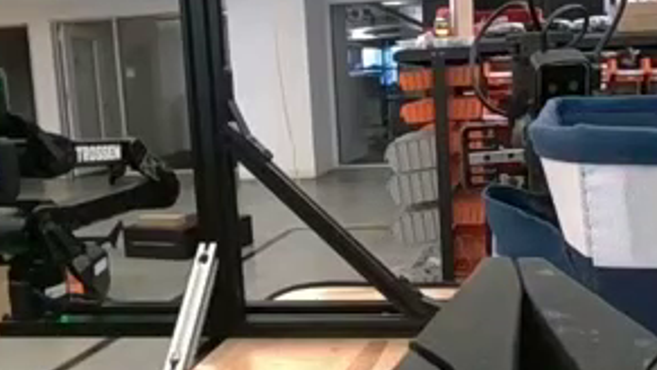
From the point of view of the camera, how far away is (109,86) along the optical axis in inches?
226.95

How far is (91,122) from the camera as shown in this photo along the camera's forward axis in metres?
5.814

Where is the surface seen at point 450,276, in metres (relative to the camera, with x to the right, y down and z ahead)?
(0.459, 0.340, 2.722)

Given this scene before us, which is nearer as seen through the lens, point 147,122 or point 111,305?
point 111,305

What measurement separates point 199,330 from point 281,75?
16.156 feet

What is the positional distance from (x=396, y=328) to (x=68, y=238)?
397 mm

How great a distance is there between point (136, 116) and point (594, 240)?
18.849 ft

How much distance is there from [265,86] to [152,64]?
839 mm

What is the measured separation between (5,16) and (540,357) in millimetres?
6375

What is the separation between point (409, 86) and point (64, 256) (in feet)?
6.847

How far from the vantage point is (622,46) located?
2.194 meters

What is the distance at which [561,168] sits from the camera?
0.701ft

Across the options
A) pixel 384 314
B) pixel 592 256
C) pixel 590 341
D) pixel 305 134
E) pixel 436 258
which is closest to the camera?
pixel 590 341

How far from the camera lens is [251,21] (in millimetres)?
5642

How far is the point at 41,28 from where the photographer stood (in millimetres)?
5804

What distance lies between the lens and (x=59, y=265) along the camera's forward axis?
917 millimetres

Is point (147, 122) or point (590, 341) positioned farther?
point (147, 122)

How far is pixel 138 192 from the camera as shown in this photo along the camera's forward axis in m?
0.975

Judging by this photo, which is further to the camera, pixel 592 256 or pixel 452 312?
pixel 592 256

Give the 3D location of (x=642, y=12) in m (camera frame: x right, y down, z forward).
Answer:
(0.957, -0.528, 2.123)

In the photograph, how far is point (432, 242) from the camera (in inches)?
112.04

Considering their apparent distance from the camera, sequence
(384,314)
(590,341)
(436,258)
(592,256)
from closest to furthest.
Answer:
1. (590,341)
2. (592,256)
3. (384,314)
4. (436,258)

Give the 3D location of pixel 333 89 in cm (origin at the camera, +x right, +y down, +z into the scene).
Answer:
(5.2, -72.4, 560.7)
